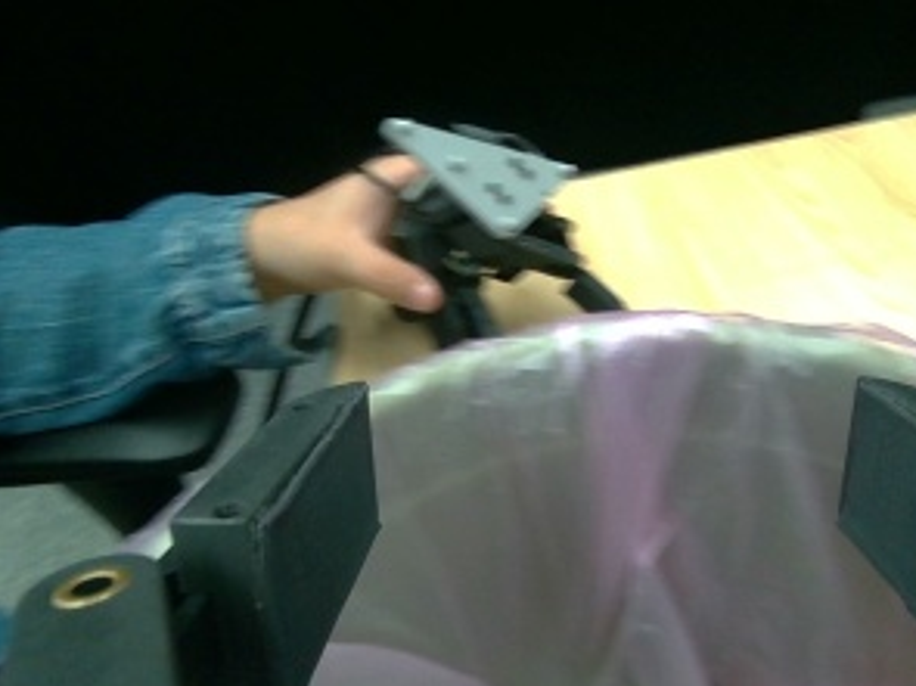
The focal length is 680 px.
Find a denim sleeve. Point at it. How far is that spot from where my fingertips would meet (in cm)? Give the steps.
Where the fingertips would meet: pixel (604, 424), depth ~ 11.2 cm
Denim sleeve: pixel (57, 318), depth ~ 35.5 cm
Forward = object depth - fingertip depth = 35.5 - 11.2 = 24.3 cm
Right of the fingertips ~ -27.0 cm
Down from the fingertips ~ -3.8 cm
Distance = sqrt(forward**2 + right**2 + down**2) = sqrt(24.3**2 + (-27.0)**2 + (-3.8)**2) = 36.5 cm
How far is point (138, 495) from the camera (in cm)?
42.3
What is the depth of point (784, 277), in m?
0.442
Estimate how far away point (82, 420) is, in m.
0.383
